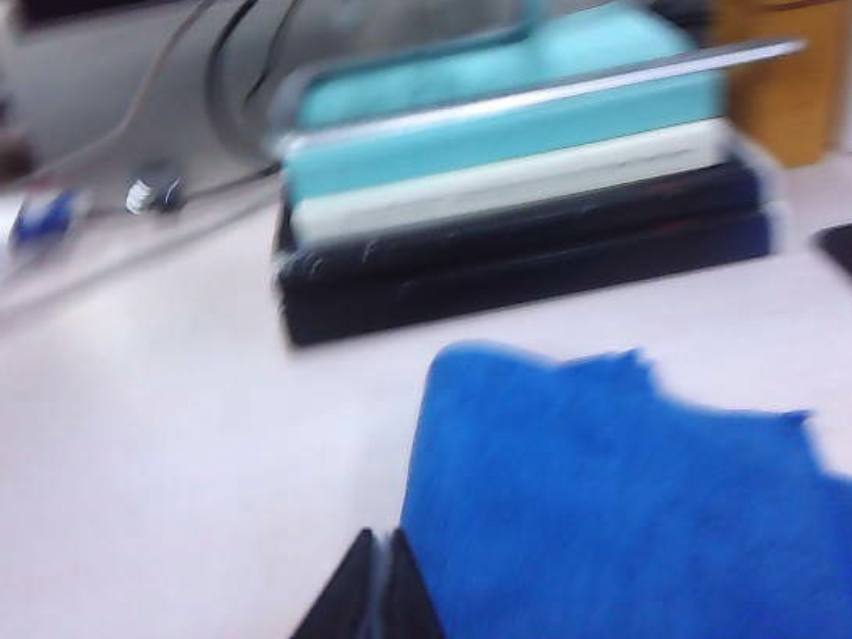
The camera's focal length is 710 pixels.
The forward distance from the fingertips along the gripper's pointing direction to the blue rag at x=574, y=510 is 4.8 in.
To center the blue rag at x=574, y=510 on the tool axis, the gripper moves 2.2 in right and 5.5 in down.
